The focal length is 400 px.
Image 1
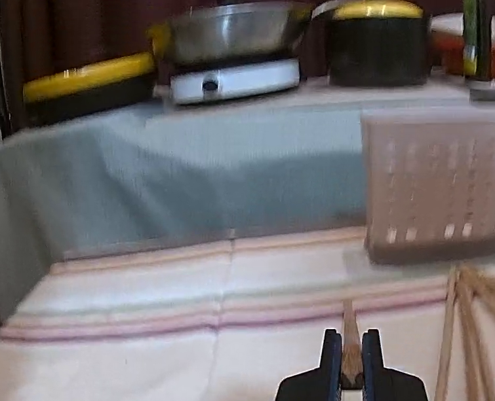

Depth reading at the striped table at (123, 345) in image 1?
32.5 cm

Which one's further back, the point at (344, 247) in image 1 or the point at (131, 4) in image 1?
the point at (131, 4) in image 1

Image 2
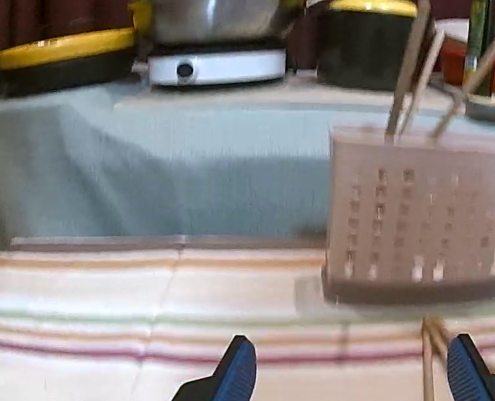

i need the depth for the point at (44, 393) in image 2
24.9 cm

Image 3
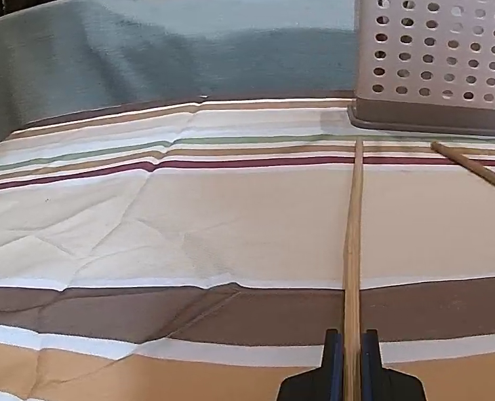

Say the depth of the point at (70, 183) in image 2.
58.3 cm

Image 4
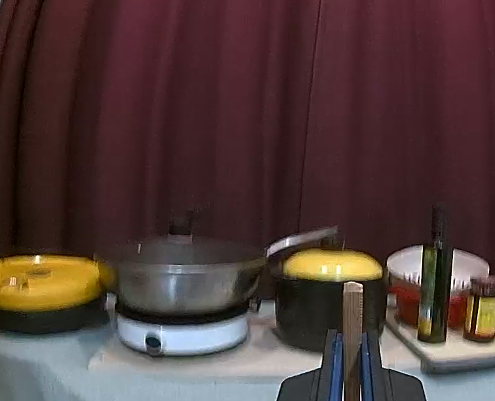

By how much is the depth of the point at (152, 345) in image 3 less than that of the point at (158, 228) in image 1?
49.9 cm

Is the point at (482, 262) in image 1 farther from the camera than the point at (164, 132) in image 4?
no

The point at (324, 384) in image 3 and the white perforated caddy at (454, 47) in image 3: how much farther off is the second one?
18.7 cm

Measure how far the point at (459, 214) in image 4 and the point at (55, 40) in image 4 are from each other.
127.2 cm

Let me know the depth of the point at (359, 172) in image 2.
28.6 cm

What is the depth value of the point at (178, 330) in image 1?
33.4 cm

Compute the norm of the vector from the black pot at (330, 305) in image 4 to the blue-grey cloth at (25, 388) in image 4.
54.2 cm

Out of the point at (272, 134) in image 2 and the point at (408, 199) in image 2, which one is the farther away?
the point at (272, 134) in image 2

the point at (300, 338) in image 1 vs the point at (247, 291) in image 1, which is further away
the point at (247, 291) in image 1

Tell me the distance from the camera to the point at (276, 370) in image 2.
26.5 cm

